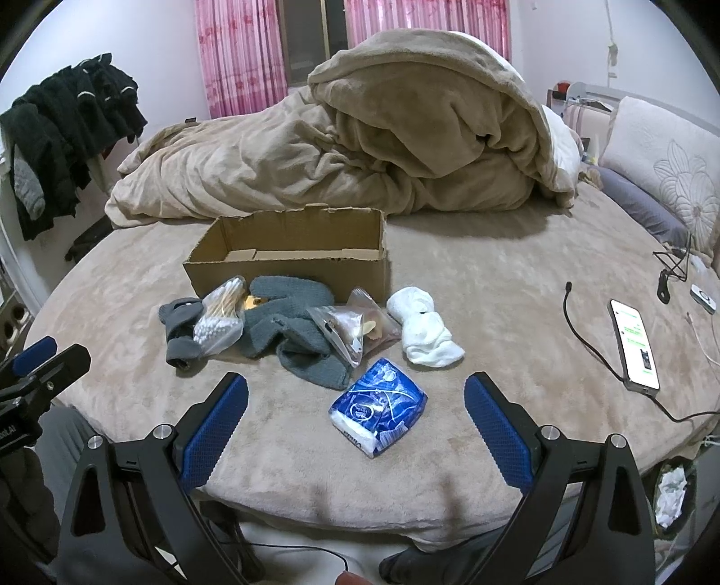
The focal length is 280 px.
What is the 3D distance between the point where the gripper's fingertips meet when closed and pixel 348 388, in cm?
13.1

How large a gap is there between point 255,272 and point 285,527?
272 mm

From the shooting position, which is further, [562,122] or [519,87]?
[562,122]

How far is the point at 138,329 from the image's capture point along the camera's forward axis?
310 millimetres

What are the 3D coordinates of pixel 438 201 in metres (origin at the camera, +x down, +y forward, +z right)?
(-0.176, 0.487, 0.155)

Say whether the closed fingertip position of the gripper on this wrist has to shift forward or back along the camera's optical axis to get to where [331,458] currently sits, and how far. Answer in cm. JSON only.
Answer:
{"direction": "forward", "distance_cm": 7.5}

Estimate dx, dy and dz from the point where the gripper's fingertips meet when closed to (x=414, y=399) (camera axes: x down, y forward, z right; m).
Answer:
(0.051, 0.089, 0.048)

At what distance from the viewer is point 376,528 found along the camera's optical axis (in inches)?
6.34

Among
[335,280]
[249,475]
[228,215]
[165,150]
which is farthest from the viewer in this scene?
[165,150]

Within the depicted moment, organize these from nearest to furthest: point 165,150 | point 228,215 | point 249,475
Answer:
point 249,475
point 228,215
point 165,150

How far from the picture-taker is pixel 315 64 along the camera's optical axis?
6.673 feet

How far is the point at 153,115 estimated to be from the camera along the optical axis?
155.7 cm

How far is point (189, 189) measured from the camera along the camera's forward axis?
513 millimetres

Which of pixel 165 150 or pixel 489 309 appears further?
pixel 165 150

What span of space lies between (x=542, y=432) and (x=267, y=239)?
415mm

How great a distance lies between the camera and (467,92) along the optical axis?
0.290 meters

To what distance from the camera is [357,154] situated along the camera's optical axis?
1.554ft

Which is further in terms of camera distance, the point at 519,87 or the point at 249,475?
the point at 519,87

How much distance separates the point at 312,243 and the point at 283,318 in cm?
16.7

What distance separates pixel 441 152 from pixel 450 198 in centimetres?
11.4

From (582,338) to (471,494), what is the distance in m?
0.237

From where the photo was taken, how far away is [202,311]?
0.282 metres

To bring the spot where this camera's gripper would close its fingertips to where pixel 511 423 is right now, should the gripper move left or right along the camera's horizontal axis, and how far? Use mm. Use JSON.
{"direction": "right", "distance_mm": 47}

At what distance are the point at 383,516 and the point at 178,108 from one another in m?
3.099

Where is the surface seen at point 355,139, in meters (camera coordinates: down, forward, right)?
(-0.282, 0.449, -0.002)

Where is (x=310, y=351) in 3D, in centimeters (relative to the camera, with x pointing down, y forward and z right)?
(5.5, 26.3, -4.4)

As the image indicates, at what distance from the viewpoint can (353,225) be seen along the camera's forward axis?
38.7 cm
